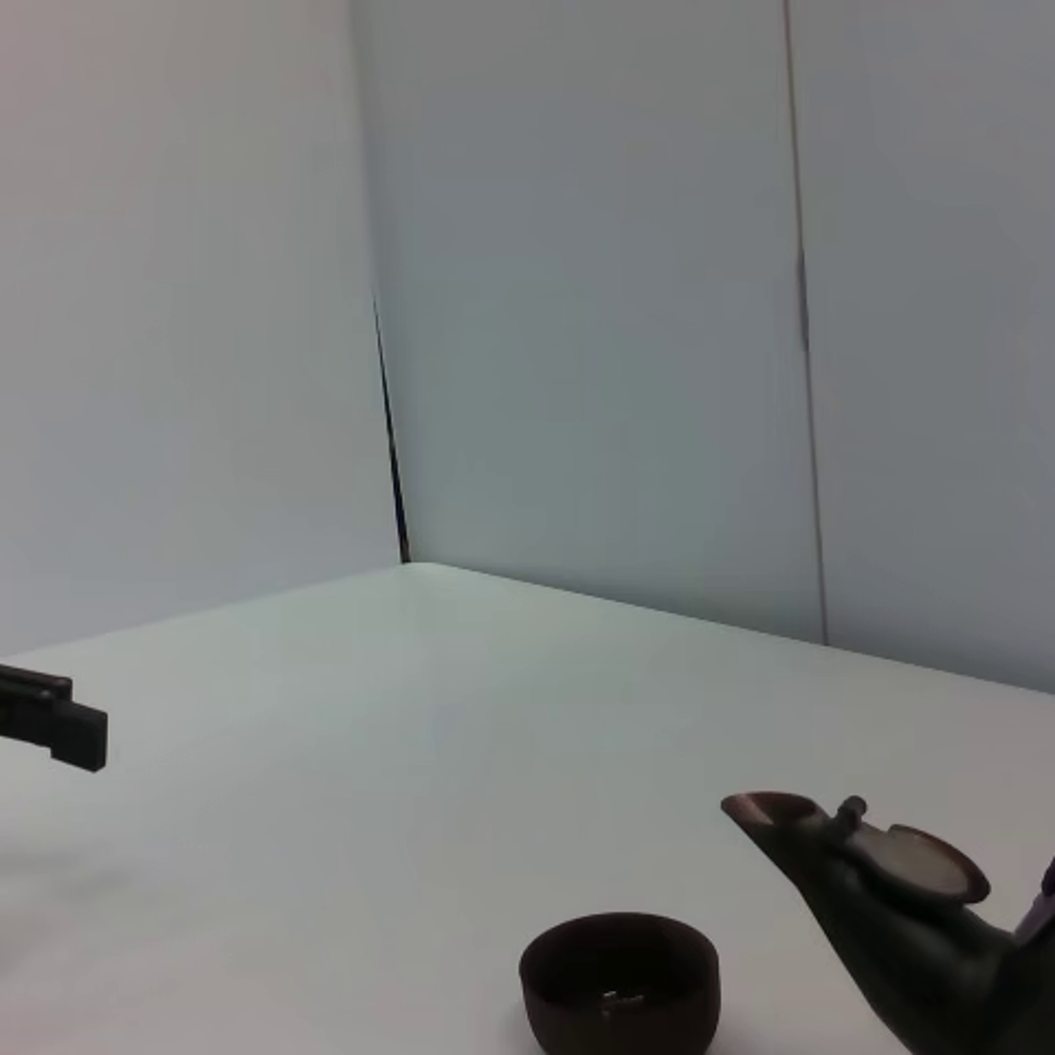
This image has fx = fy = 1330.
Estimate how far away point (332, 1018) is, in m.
0.39
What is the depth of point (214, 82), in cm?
89.0
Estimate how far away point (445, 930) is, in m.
0.43
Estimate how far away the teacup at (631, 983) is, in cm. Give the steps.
Actual size ≈ 5.1 cm
Endpoints: (522, 983), (719, 983)
Size in pixels = 719 - 522 = 197 px
Depth = focal length * actual size / size in pixels = 1330 * 5.1 / 197 = 34.4 cm
